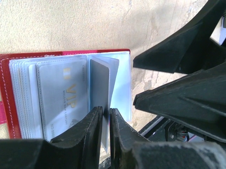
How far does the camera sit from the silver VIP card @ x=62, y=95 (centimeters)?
15cm

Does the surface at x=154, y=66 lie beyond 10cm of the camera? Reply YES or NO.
YES

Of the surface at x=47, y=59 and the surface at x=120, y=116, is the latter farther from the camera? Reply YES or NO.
NO

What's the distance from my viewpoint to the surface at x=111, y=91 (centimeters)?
14cm

